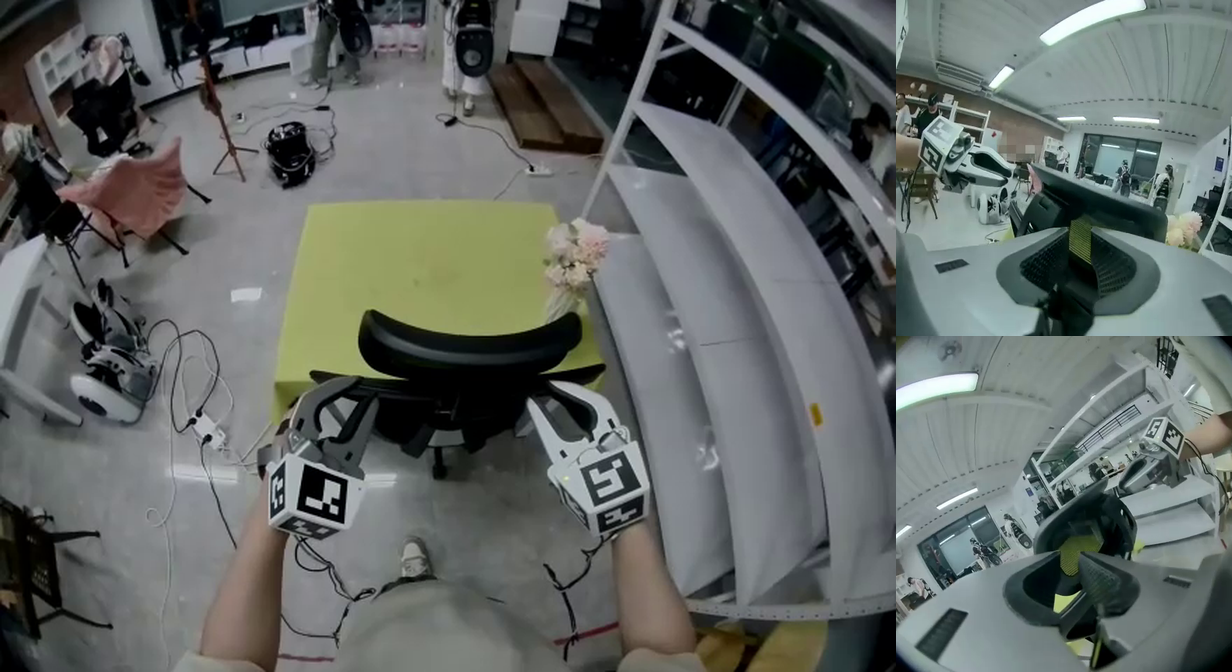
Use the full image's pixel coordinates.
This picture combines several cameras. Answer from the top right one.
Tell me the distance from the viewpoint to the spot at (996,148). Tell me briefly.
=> Roughly 3.52 meters from the viewpoint.
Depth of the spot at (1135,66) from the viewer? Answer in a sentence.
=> The depth is 1.35 meters.
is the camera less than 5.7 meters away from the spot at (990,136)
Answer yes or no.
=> yes
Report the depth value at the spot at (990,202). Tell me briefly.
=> Depth: 1.56 meters.
